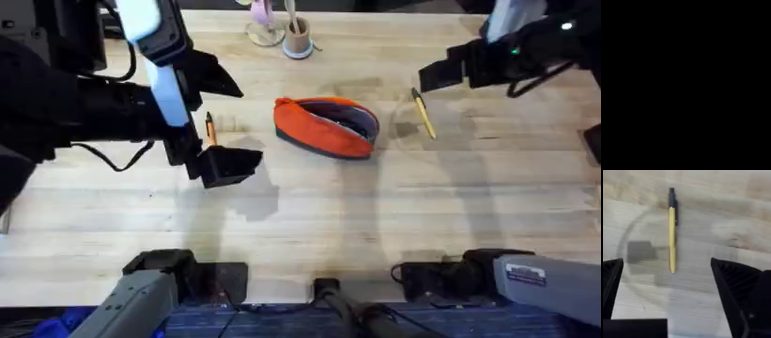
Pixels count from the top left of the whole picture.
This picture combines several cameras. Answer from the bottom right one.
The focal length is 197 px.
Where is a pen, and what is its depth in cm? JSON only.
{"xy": [672, 233], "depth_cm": 33.5}
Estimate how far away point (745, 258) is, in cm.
35.5
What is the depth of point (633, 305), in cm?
35.4
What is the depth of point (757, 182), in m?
0.34
